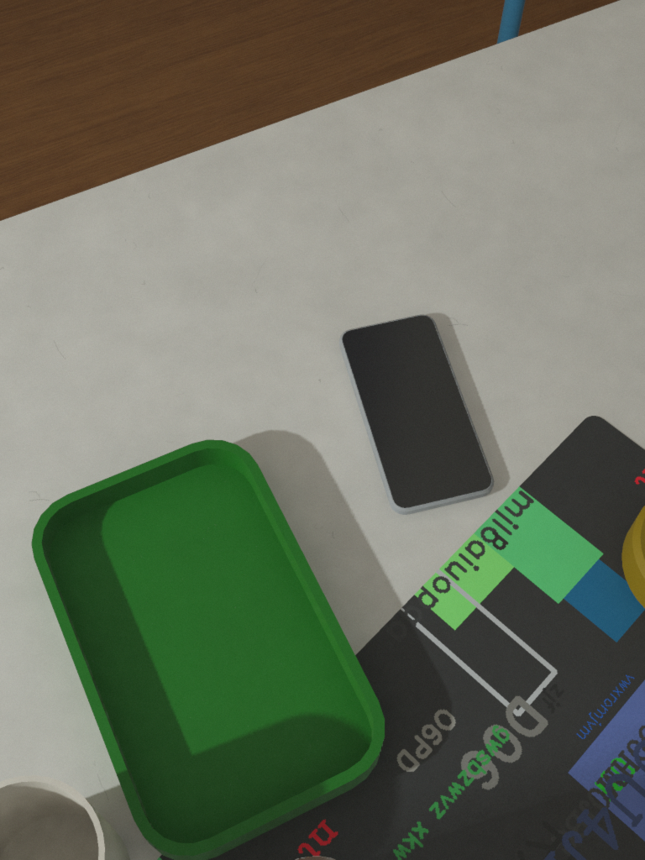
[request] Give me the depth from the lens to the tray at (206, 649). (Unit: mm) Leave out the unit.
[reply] 682
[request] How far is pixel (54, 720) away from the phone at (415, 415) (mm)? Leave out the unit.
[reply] 308
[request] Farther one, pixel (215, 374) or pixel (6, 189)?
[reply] pixel (6, 189)
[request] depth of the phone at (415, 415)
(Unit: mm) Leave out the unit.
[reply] 759
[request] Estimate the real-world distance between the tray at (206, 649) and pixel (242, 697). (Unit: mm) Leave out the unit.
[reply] 38
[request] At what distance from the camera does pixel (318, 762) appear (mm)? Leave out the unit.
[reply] 649
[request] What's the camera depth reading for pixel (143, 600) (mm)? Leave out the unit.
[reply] 697
